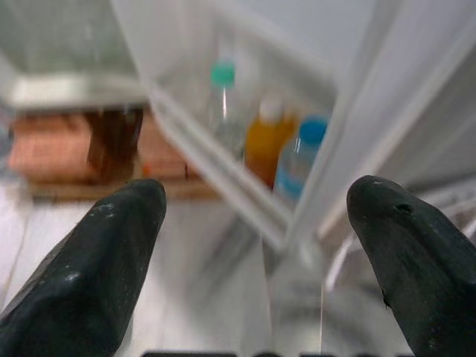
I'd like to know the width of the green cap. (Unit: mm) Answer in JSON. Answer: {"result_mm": 29}
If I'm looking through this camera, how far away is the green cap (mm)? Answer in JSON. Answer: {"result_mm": 366}
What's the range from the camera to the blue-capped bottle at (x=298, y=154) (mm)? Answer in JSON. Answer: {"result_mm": 331}
